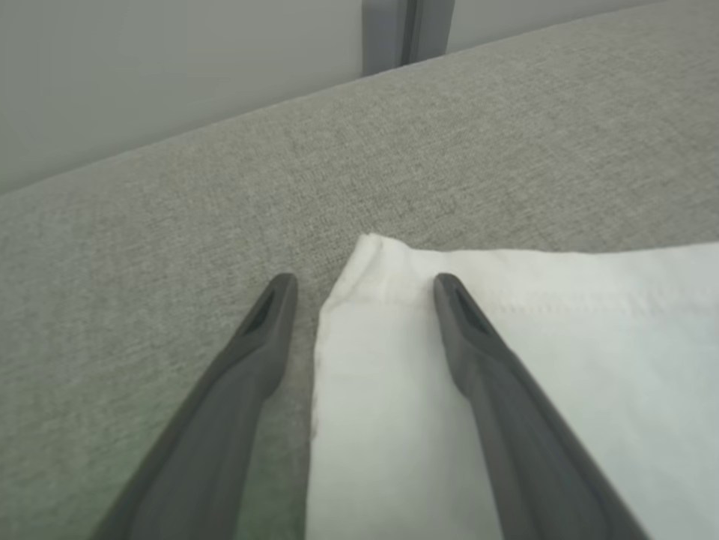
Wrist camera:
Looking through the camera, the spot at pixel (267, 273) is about 4.1 inches away.
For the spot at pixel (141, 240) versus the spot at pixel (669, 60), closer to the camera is the spot at pixel (141, 240).
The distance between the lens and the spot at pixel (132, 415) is 3.5 inches.
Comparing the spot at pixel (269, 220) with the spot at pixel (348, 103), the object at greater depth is the spot at pixel (348, 103).
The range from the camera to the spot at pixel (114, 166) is 5.1 inches.
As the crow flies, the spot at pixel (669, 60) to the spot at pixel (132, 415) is 8.8 inches.
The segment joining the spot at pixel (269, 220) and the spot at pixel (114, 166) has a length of 2.5 inches.
